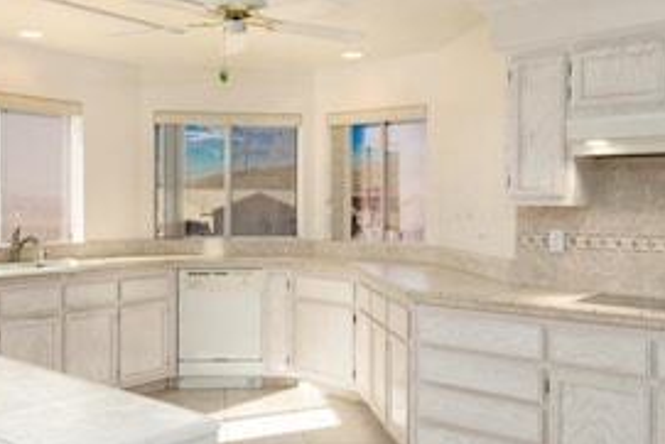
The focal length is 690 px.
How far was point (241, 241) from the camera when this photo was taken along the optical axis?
5534 mm

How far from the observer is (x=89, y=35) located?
14.2 ft

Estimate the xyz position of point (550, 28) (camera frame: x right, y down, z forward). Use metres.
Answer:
(1.04, -0.95, 3.51)

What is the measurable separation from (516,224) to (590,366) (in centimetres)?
103

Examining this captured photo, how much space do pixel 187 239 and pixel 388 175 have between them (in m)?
1.72

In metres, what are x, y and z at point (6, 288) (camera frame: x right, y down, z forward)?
(-1.94, 0.39, 3.86)

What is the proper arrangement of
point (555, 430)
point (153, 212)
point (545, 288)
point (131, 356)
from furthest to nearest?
point (153, 212), point (131, 356), point (545, 288), point (555, 430)

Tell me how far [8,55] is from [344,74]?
2524 millimetres

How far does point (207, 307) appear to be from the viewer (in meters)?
4.99

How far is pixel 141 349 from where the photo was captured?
4.74 metres

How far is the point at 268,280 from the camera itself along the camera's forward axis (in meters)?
5.10

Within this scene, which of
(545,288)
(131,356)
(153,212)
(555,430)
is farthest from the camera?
(153,212)

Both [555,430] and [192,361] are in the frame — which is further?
[192,361]

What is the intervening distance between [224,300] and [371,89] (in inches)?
77.2

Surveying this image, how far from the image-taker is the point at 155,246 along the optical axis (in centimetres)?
546

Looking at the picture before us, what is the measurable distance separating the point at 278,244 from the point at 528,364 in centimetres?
268

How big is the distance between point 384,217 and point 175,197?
5.61 feet

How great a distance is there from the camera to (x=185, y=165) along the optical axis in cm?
560

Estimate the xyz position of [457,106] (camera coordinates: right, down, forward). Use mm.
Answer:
(798, -773, 4714)

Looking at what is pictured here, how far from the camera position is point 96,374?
14.6ft

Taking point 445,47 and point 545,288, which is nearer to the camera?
point 545,288

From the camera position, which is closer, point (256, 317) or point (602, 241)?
point (602, 241)

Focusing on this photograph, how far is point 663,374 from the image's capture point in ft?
9.71
